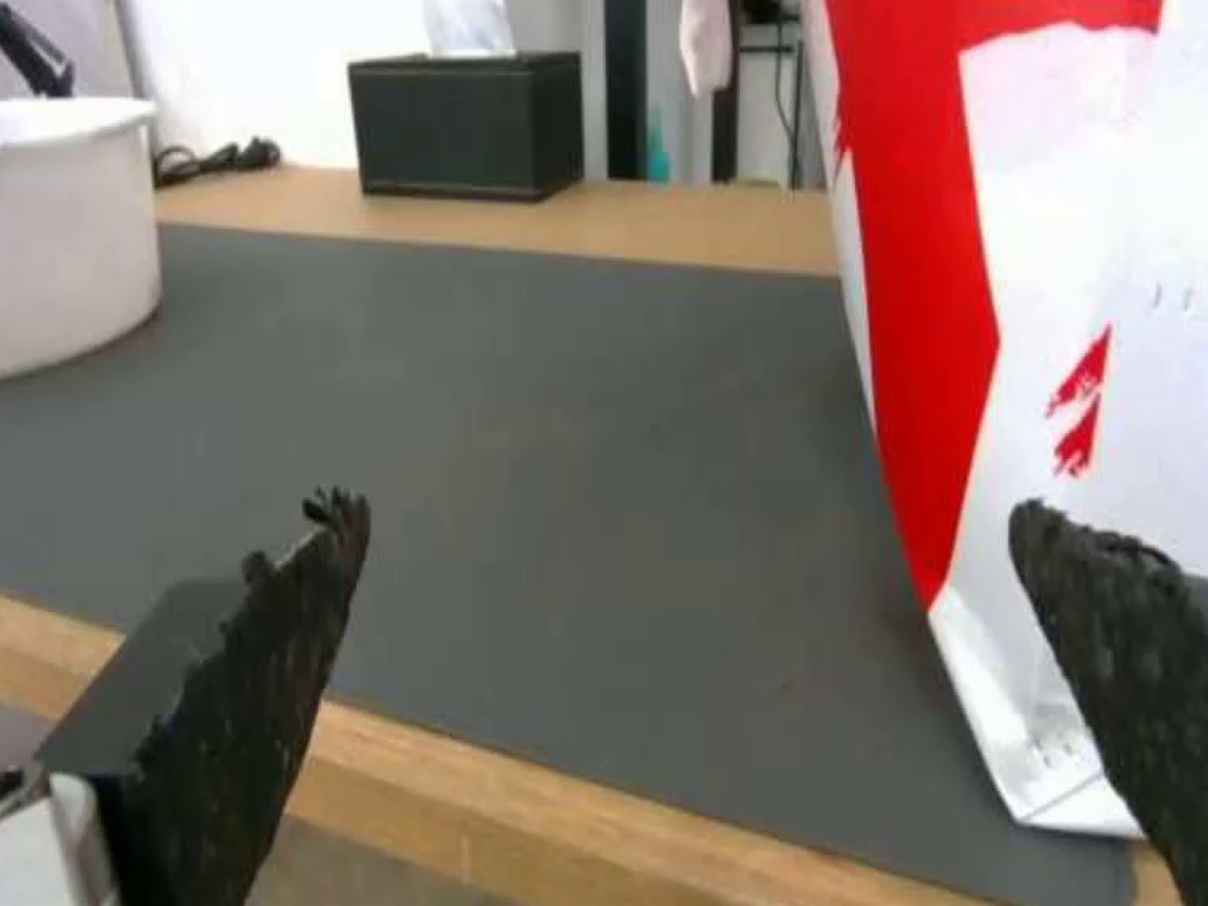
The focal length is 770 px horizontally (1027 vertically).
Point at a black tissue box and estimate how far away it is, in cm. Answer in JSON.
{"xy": [473, 128], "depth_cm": 73.7}
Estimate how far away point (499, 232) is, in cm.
66.0
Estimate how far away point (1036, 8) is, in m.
0.15
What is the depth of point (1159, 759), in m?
0.09
